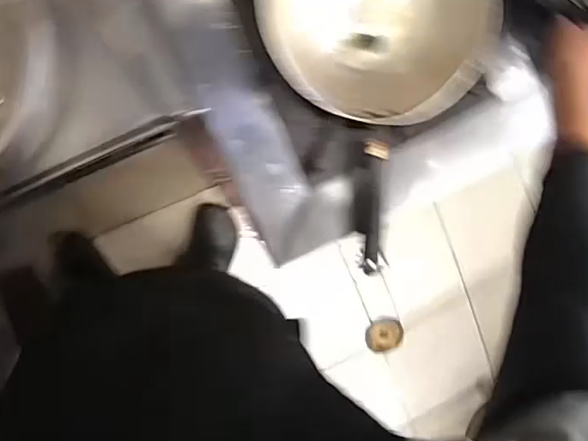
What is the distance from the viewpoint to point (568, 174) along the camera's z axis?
0.477 meters

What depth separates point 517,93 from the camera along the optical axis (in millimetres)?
698

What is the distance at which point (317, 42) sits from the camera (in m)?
0.662

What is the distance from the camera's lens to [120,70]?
0.548 metres

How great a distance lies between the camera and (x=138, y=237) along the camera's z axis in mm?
1457

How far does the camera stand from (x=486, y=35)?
0.600 meters

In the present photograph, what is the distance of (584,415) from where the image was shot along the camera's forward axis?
226 mm

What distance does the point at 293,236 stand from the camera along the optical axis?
678 millimetres
